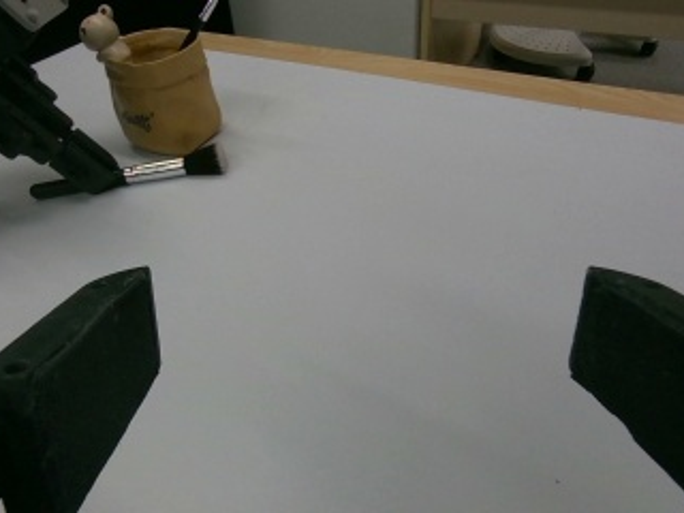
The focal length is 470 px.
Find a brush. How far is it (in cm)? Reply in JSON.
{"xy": [204, 163], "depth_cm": 34.2}
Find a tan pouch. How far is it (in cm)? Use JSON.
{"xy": [163, 97], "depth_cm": 34.0}
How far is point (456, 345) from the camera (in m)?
0.22
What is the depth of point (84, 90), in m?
0.50
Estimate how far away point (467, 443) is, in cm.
18.8
